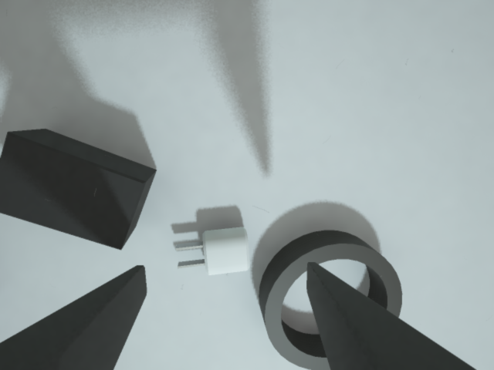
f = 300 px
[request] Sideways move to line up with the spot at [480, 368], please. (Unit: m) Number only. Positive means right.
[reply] 0.219
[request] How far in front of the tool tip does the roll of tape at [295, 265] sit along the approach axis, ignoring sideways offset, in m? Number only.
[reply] 0.032
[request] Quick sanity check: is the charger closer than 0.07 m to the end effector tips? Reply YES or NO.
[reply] YES
